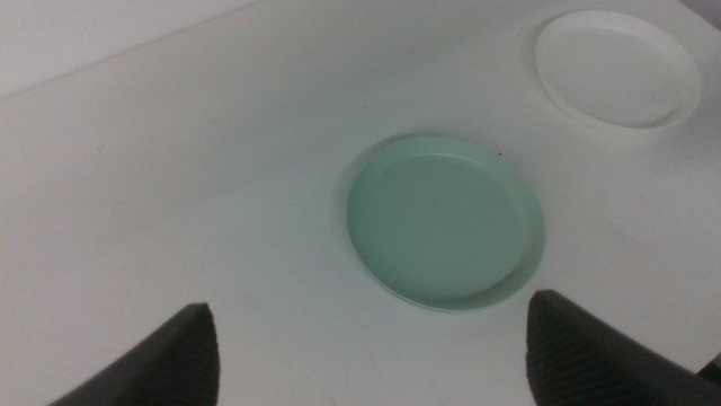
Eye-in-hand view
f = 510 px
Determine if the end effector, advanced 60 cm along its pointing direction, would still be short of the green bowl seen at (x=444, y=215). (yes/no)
No.
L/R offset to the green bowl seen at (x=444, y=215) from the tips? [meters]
0.078 m right, more or less.
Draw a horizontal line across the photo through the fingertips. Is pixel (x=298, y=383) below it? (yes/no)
Yes.
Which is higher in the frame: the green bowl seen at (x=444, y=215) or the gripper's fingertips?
The green bowl seen at (x=444, y=215) is higher in the frame.
